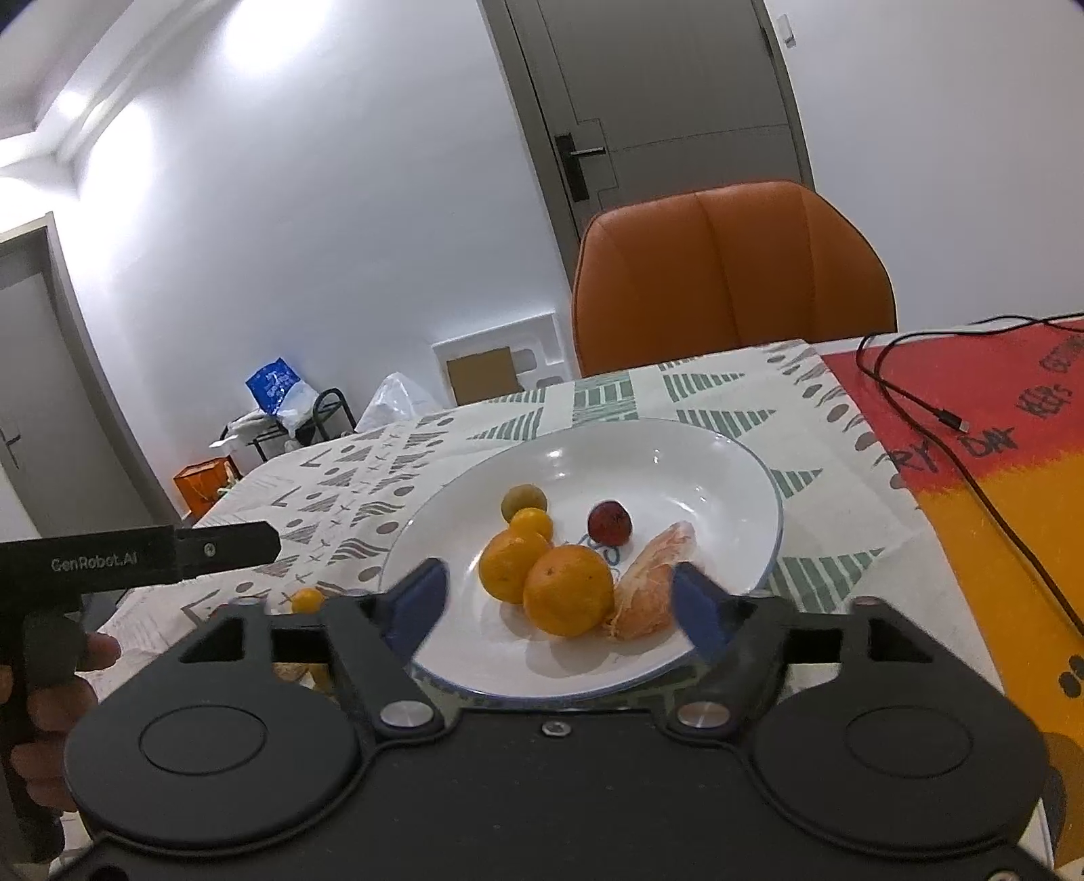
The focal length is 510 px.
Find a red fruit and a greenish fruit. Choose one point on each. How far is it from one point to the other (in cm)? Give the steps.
Red fruit: pixel (610, 522), depth ≈ 26.8 cm
Greenish fruit: pixel (524, 500), depth ≈ 30.7 cm
Difference across the image ≈ 4.9 cm
Depth difference = 30.7 - 26.8 = 3.9 cm
Straight-line distance = √(difference across the image² + depth difference²) = √(4.9² + 3.9²) = 6.3 cm
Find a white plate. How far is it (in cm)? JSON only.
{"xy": [719, 468], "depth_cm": 26.7}
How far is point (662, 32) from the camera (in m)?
1.178
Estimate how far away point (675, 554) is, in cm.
22.6
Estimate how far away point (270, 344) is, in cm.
187.4
